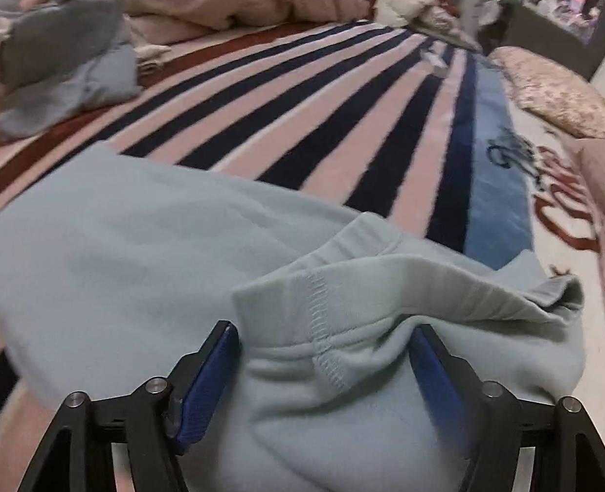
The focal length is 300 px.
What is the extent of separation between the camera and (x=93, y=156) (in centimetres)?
21.3

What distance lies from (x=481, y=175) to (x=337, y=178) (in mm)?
151

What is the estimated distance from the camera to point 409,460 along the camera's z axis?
0.087 m

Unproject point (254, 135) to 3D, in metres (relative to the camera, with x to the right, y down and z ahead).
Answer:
(-0.045, -0.100, 0.261)

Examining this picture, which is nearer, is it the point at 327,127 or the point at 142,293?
the point at 142,293

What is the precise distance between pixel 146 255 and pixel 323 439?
0.408 feet

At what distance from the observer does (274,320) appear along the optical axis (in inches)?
4.18

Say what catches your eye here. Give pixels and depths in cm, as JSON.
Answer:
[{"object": "pants", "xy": [157, 269], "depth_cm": 14.3}, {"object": "rumpled waistband", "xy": [426, 287], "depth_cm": 11.3}]

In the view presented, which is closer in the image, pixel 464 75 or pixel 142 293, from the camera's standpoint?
pixel 142 293

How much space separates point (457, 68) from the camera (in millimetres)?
532

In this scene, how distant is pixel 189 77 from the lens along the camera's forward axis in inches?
13.84

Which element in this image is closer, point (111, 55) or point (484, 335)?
point (484, 335)

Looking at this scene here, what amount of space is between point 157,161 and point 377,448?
25.0 cm

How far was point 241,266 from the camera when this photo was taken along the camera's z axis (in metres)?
0.151

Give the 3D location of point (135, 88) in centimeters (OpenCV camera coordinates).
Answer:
(-21.4, -19.8, 30.1)

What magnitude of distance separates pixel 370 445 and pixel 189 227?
141mm

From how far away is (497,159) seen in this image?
27.9cm

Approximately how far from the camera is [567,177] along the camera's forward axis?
277 millimetres
